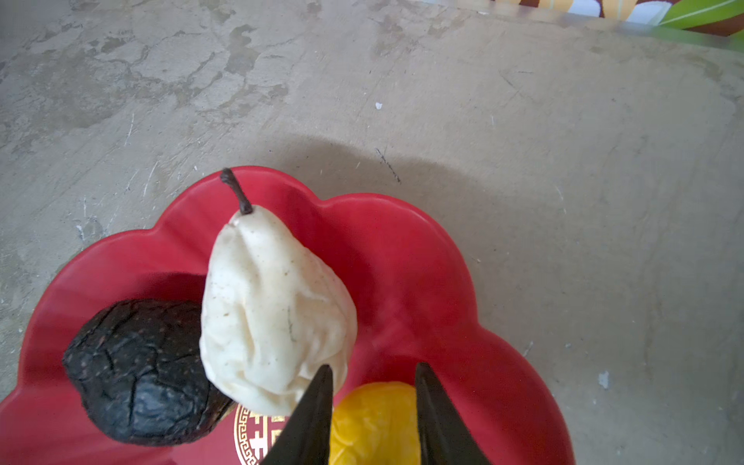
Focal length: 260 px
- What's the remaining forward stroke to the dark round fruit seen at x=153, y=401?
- 0.8 cm
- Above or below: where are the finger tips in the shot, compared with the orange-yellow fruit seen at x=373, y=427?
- above
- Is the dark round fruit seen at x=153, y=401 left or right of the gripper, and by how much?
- left 9.1 cm
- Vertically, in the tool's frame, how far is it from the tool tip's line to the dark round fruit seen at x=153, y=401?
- down 2.2 cm
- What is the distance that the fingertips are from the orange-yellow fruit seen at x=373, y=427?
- 3.1 cm
